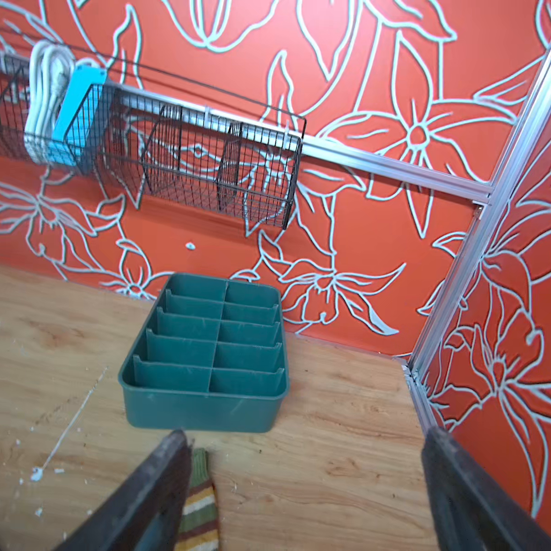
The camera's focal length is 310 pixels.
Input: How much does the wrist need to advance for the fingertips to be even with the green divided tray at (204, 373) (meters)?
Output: The axial distance from the jaws to the green divided tray at (204, 373) is 0.298 meters.
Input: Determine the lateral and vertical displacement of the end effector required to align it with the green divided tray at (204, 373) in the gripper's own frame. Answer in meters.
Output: The sideways and vertical offset from the gripper's axis to the green divided tray at (204, 373) is 0.157 meters to the left and 0.268 meters down.
